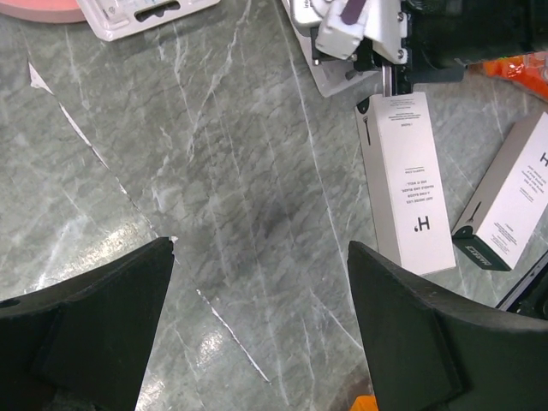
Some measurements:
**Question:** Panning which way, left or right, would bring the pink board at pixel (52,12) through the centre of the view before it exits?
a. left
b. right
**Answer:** a

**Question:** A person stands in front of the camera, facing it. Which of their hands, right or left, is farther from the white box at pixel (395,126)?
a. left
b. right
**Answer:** b

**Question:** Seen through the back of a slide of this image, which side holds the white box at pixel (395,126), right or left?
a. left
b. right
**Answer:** a

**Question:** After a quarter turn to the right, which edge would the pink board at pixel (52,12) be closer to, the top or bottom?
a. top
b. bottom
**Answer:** a

